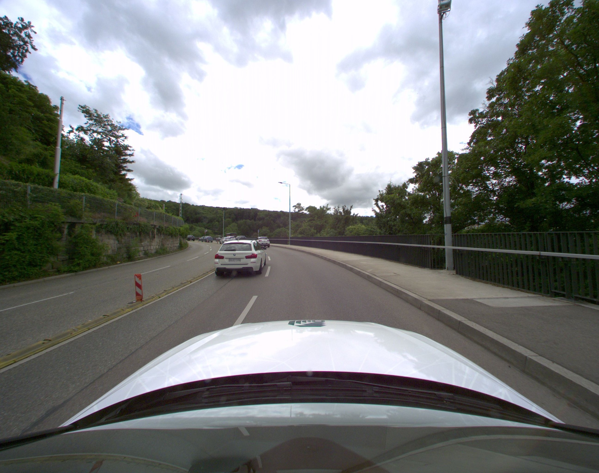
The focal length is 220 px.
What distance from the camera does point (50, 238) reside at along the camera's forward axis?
9.38m

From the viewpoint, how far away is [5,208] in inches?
326

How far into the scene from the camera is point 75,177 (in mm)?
16369

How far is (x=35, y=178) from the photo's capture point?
12470mm

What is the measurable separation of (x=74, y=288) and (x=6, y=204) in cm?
452

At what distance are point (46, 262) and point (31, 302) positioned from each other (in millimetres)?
4577

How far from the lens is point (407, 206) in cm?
1440

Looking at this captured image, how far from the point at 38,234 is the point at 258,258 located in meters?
8.70

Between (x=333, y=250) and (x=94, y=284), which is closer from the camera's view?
(x=94, y=284)

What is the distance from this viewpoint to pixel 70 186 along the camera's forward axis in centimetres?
1466

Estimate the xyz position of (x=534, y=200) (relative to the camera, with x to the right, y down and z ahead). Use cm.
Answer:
(729, -110, 708)

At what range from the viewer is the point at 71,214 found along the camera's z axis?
10.8 metres

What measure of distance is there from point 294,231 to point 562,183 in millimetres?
44336

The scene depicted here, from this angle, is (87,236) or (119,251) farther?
(119,251)

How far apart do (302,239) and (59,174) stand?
937 inches

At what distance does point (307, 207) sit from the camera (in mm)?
47872

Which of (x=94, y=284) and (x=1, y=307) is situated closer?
(x=1, y=307)

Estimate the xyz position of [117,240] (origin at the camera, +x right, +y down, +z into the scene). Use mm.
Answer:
(-11573, 304, 13929)

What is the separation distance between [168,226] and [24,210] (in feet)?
48.6

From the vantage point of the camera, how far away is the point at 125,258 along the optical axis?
1482 cm

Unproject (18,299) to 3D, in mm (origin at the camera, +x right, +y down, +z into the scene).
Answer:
(-8038, 1797, 6320)

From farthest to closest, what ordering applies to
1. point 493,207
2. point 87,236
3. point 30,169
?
point 30,169
point 87,236
point 493,207

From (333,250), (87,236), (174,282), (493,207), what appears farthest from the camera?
(333,250)
